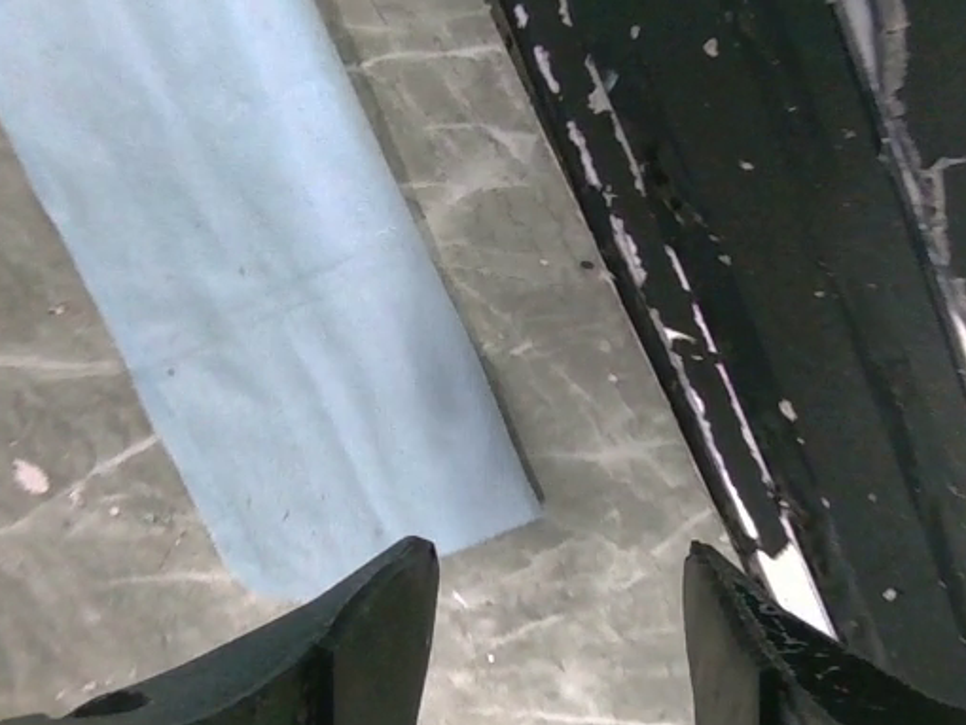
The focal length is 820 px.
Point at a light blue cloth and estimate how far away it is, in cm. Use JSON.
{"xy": [177, 105], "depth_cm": 16.1}
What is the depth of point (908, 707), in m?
0.077
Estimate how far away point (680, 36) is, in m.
0.164
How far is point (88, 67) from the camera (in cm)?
15.8
